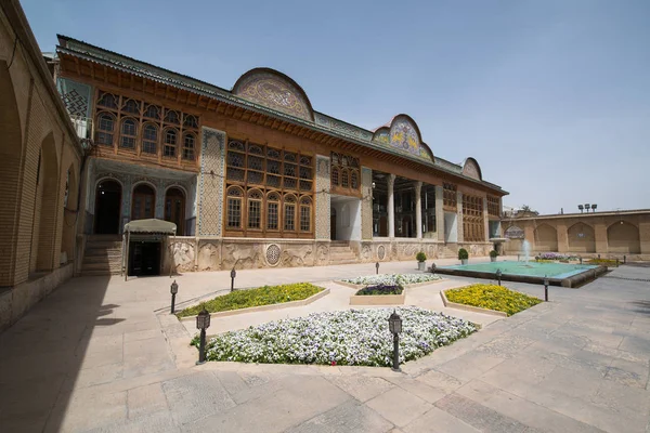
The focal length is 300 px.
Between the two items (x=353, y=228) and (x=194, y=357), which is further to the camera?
(x=353, y=228)

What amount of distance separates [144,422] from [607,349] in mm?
6904

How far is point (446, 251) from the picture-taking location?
31.0 meters

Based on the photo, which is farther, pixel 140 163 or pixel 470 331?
pixel 140 163

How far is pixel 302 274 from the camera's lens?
1544cm

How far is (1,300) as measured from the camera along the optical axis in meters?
5.53

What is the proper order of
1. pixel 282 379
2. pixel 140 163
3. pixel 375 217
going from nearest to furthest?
pixel 282 379 → pixel 140 163 → pixel 375 217

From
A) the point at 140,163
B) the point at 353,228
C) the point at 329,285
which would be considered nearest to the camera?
the point at 329,285

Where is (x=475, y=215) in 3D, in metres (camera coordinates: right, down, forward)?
(18.26, -0.07, 36.06)

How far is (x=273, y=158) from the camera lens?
19.0 m

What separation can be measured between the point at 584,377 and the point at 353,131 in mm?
21857

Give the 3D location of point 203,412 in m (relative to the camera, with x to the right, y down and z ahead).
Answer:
(-1.27, 2.06, 3.10)

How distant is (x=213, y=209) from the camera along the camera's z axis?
1614 centimetres

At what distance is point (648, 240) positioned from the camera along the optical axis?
31359 mm

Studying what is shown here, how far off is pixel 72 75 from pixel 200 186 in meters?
7.05

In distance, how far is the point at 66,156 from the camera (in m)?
10.2

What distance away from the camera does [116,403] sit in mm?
3283

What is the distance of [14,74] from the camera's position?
17.7 feet

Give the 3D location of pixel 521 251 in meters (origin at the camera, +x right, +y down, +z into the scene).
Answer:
(27.34, 4.90, 41.19)

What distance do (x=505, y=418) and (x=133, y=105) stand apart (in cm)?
1795

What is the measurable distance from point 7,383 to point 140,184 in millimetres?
15457

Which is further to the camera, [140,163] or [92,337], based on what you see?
[140,163]

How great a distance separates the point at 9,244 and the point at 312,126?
1627cm
